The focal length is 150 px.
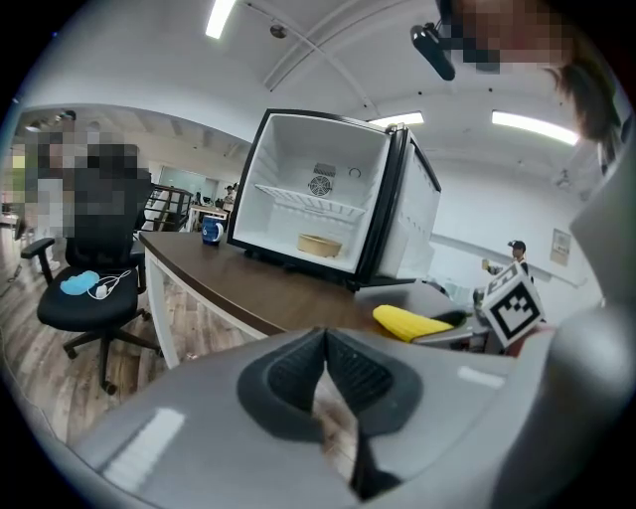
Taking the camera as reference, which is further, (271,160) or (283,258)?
(271,160)

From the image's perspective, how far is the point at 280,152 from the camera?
1.655ft

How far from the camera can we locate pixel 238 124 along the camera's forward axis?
79.63 inches

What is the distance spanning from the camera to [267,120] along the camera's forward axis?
1.200ft

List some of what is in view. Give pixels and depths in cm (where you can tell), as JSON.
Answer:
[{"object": "wire shelf", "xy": [303, 203]}, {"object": "blue mug", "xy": [211, 232], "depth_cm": 42.6}, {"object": "fridge", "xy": [319, 189], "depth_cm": 57.7}]

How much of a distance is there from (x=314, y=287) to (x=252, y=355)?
0.290 m

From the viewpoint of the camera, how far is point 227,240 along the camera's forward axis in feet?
1.395

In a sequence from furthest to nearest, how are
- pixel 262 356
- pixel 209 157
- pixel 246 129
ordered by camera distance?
1. pixel 209 157
2. pixel 246 129
3. pixel 262 356

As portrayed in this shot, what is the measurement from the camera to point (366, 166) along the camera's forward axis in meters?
0.535

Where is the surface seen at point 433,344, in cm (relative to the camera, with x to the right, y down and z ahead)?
(15.6, 12.7, 15.9)

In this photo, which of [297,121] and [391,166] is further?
[297,121]

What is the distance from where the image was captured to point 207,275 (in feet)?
0.828

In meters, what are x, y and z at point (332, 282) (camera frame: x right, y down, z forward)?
(0.034, 0.085, 0.419)

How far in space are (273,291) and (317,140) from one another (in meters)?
0.513

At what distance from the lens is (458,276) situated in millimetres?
2212

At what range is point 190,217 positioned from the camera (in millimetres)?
2460

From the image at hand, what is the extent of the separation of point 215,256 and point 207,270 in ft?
0.331

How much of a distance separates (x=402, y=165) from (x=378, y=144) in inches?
5.58
